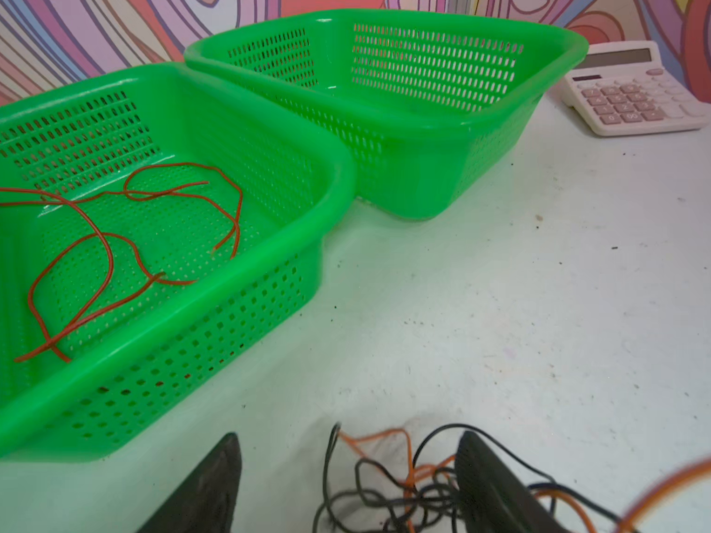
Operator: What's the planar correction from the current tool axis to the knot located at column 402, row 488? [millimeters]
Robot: Move 30 mm to the right and 81 mm down.
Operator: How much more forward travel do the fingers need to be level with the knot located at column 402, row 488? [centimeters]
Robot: The knot located at column 402, row 488 is 3.8 cm ahead.
